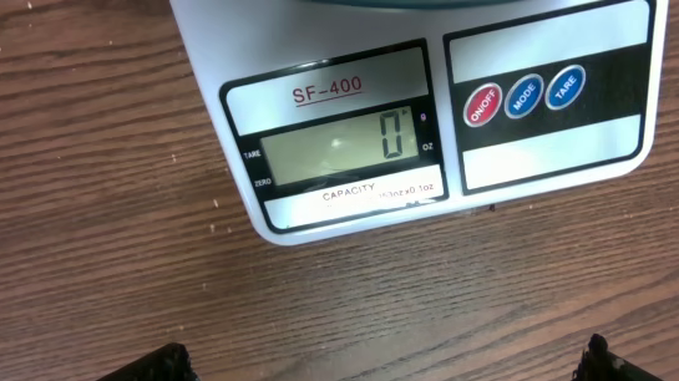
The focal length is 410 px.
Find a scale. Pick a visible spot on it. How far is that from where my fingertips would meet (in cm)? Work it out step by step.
Where the fingertips would meet: pixel (388, 368), depth ~ 9.5 cm
Scale: pixel (400, 116), depth ~ 13.7 cm
Forward = object depth - fingertip depth = 13.7 - 9.5 = 4.2 cm
Right of the fingertips ~ 0.4 cm
Down from the fingertips ~ -7.0 cm
Total distance = sqrt(forward**2 + right**2 + down**2) = sqrt(4.2**2 + 0.4**2 + (-7.0)**2) = 8.2 cm
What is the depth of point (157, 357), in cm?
8.4
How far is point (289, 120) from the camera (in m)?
0.134
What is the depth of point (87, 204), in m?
0.159
